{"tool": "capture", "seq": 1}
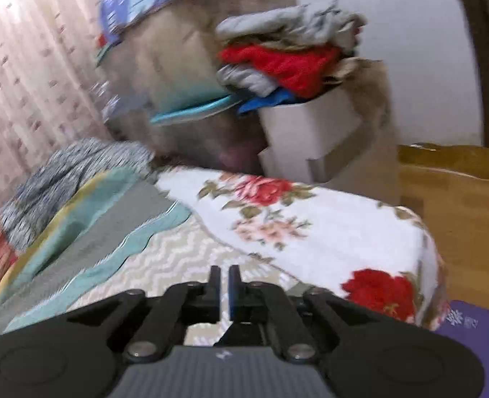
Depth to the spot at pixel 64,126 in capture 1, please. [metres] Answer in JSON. {"result_m": 1.103}
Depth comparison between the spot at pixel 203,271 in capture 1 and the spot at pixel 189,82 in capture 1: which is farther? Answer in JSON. {"result": "spot at pixel 189,82 in capture 1"}
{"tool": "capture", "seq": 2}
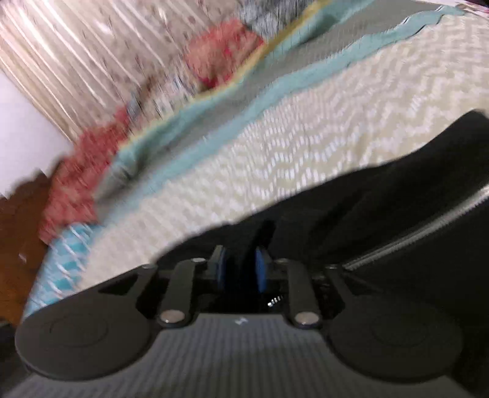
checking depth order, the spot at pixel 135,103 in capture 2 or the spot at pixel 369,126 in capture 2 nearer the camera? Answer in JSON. {"result": "spot at pixel 369,126 in capture 2"}
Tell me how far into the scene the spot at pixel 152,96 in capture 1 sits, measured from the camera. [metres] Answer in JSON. {"result_m": 0.676}
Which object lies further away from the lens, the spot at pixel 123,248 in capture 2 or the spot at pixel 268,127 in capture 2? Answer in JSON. {"result": "spot at pixel 123,248 in capture 2"}
